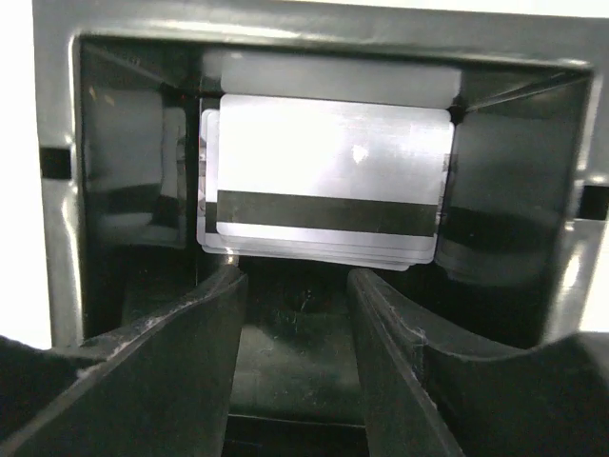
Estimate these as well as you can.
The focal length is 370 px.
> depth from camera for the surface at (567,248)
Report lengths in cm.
8.1
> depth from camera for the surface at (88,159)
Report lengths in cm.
8.5
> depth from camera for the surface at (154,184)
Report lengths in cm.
11.5
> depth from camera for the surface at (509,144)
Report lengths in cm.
10.3
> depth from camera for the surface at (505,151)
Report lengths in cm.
10.5
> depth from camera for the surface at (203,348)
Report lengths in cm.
8.7
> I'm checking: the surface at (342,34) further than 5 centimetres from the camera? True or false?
true
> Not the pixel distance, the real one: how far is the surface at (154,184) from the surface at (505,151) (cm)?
10.4
